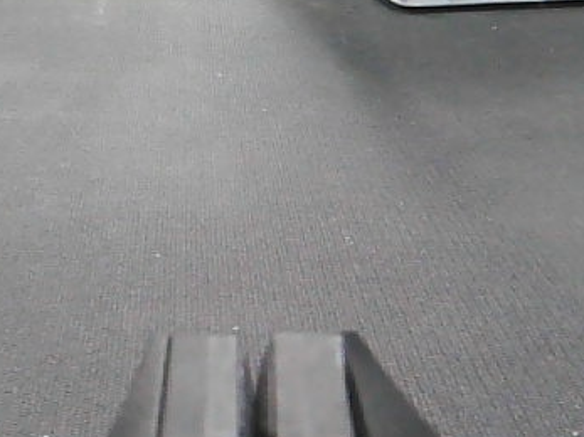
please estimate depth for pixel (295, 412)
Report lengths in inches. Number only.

3.5

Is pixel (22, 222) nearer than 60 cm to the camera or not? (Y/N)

Y

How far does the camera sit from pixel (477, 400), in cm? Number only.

31.5

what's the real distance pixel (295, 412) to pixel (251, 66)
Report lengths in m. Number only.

0.548

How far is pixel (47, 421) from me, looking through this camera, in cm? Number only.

29.4

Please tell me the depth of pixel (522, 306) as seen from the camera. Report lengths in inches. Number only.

14.5

